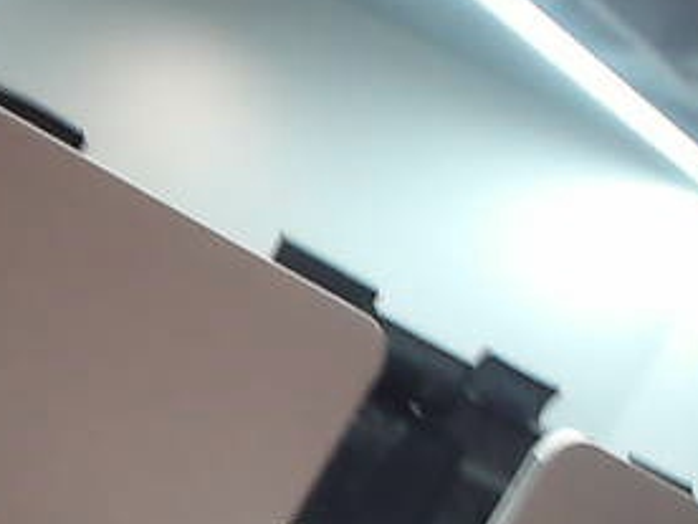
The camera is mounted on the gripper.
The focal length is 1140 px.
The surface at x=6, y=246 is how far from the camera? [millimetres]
roughly 695 mm
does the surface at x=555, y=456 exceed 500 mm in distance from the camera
yep
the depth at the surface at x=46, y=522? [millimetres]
roughly 752 mm
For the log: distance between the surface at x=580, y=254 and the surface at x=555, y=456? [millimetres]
roughly 5369 mm
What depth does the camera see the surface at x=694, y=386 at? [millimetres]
roughly 6152 mm
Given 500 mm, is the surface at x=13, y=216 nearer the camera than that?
nope
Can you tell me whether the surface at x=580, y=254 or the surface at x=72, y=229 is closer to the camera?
the surface at x=72, y=229
